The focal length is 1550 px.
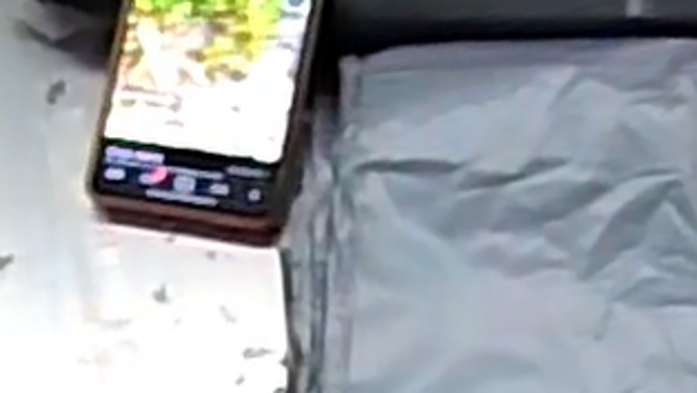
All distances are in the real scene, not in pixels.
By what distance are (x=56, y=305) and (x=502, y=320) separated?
0.168 m

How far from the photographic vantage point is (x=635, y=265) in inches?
21.26

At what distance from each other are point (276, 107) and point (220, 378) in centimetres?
10.9

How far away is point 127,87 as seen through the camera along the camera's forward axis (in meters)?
0.601

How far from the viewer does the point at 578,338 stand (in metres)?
0.527

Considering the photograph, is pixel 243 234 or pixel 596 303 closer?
pixel 596 303

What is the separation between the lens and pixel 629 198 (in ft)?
1.811

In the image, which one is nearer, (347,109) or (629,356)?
(629,356)

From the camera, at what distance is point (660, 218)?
548 millimetres

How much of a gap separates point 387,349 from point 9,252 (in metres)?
0.166

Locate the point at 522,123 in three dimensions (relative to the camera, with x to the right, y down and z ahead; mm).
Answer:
(63, -26, 564)

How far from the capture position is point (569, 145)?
0.561 m

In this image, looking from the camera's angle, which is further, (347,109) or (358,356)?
(347,109)

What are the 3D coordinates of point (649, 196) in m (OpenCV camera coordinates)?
(0.105, 0.000, 0.552)

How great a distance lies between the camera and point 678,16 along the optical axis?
598 millimetres

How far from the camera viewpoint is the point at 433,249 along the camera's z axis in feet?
1.785

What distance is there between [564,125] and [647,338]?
3.37 inches

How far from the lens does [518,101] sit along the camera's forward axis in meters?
0.571

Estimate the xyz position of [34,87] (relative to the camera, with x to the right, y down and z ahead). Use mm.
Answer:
(-132, -46, 647)

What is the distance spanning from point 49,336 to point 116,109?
0.307 ft

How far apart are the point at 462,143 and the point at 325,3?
8.6cm
